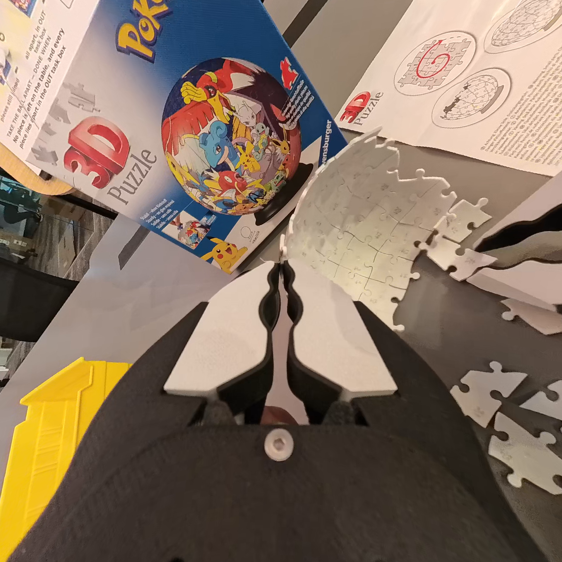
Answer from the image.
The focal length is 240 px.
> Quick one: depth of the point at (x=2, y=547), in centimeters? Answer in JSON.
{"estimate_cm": 28.4}
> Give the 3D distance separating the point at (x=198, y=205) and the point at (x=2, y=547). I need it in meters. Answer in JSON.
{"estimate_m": 0.473}
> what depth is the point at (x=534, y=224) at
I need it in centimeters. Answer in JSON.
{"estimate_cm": 11.8}
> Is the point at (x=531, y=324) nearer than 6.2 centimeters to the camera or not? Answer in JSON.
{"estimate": false}
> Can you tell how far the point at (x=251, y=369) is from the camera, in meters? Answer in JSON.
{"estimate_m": 0.068}
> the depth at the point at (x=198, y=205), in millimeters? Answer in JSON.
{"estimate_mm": 229}
